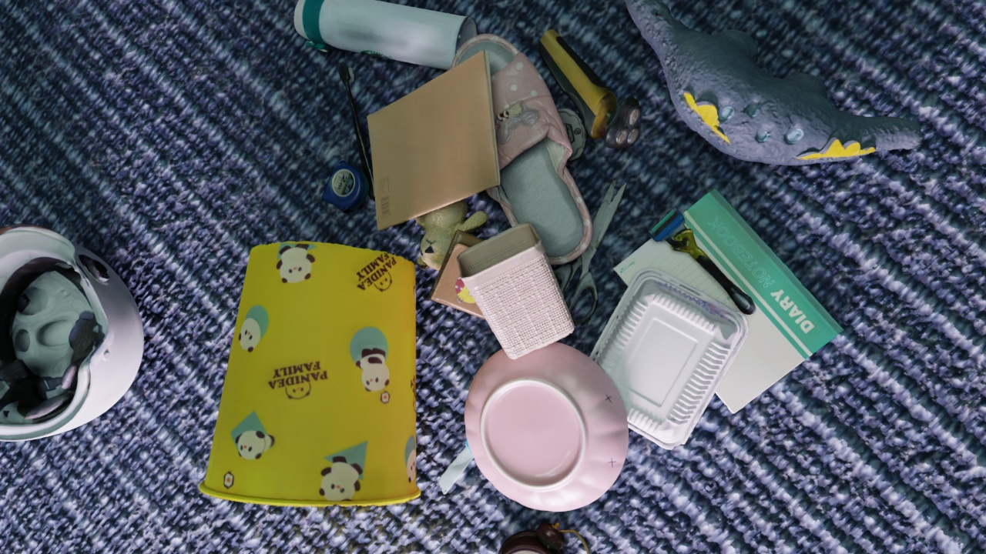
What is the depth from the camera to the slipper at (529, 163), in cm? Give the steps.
Opposite edges: (493, 34), (556, 264)
True size across the line of sight ≈ 26.5 cm
Size in the image = √((556 - 493)² + (264 - 34)²) = 238 px
Focal length ≈ 710 px
Depth = focal length · true size / size in the image = 710 · 26.5 / 238 = 79.1 cm
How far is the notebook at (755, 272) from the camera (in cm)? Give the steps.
Opposite edges: (683, 212), (805, 361)
True size across the line of sight ≈ 21.5 cm
Size in the image = √((805 - 683)² + (361 - 212)²) = 193 px
Depth = focal length · true size / size in the image = 710 · 21.5 / 193 = 79.1 cm
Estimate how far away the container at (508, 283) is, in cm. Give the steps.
Opposite edges: (490, 237), (541, 348)
True size across the line of sight ≈ 13.1 cm
Size in the image = √((541 - 490)² + (348 - 237)²) = 122 px
Depth = focal length · true size / size in the image = 710 · 13.1 / 122 = 76.2 cm
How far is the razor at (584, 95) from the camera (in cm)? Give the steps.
Opposite edges: (539, 49), (639, 134)
True size across the line of sight ≈ 15.3 cm
Size in the image = √((639 - 539)² + (134 - 49)²) = 131 px
Depth = focal length · true size / size in the image = 710 · 15.3 / 131 = 82.9 cm
